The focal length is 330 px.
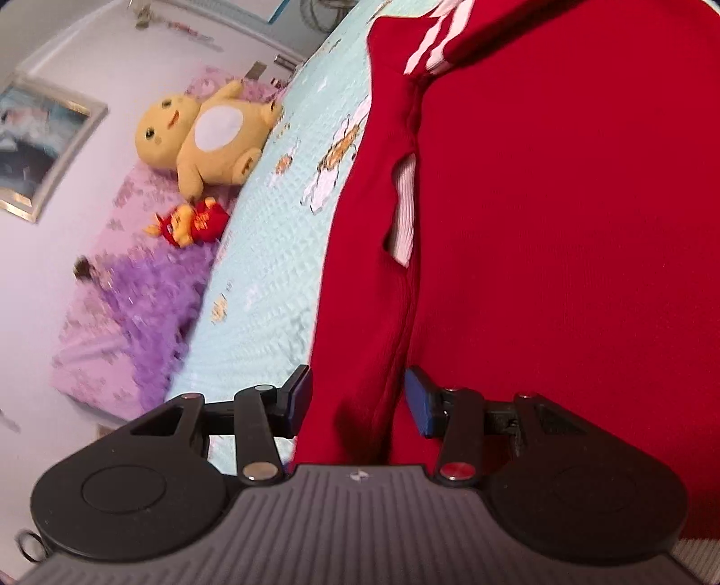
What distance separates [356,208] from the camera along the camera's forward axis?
0.239 m

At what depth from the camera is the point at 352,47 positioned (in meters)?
0.630

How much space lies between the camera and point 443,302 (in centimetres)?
16.5

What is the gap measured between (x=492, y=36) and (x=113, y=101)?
6.553 feet

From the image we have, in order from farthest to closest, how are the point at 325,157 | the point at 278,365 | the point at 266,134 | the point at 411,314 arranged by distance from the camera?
the point at 266,134 → the point at 325,157 → the point at 278,365 → the point at 411,314

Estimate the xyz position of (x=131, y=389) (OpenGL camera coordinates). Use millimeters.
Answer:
(-831, -339, -966)

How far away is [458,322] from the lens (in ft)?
0.503

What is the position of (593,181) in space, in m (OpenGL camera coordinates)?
(0.094, 0.046, -0.107)

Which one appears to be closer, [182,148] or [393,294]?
[393,294]

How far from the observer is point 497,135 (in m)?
0.163

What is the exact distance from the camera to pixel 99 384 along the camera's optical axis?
0.914 metres

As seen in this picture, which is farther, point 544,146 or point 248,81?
point 248,81

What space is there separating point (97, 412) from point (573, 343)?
4.842 ft

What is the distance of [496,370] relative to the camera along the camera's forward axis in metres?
0.129

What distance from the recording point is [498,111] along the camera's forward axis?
16.7 cm

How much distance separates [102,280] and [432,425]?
134.4 cm

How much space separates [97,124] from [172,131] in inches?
26.52

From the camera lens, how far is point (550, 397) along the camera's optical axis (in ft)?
0.343

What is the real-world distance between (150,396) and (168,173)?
0.945 metres

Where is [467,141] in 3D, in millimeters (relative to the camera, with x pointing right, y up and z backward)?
(64, 94, -184)

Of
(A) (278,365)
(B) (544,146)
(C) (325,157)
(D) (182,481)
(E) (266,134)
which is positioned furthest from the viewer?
(E) (266,134)

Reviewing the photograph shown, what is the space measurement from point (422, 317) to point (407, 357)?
2.2 cm

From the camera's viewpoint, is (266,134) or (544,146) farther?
(266,134)
